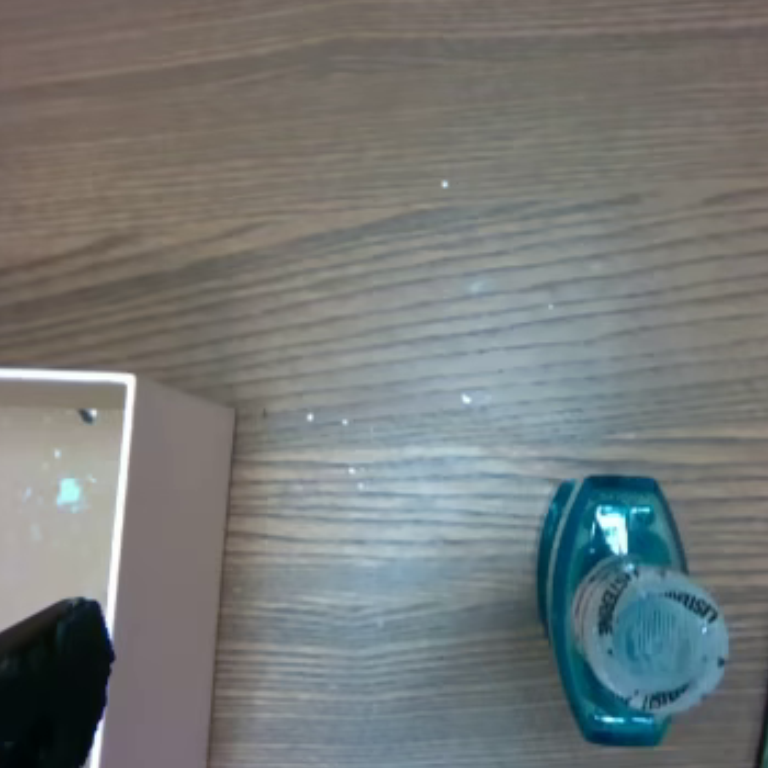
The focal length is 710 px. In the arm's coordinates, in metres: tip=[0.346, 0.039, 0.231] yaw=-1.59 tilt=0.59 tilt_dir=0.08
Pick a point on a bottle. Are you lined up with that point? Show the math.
Bottle: pixel (630, 619)
Where the gripper would land: (472, 538)
Error right in the image: about 0.038 m
Error up in the image: about -0.007 m
Image right, in the arm's axes = (cos(yaw), sin(yaw)) = (cos(-1.59), sin(-1.59)) = (-0.019, -1.000)
Image up, in the arm's axes = (-sin(yaw), cos(yaw)) = (1.000, -0.019)
Move = error right * image right + error up * image up = 0.038 * (-0.019, -1.000) + (-0.007) * (1.000, -0.019) = (-0.008, -0.038) m
New position = tip + move = (0.346, 0.039) + (-0.008, -0.038) = (0.338, 0.001) m
Length of the move = sqrt((-0.008)^2 + (-0.038)^2) = 0.039 m
Lined up (within 0.02 m)? 0.039 >= 0.02, so no
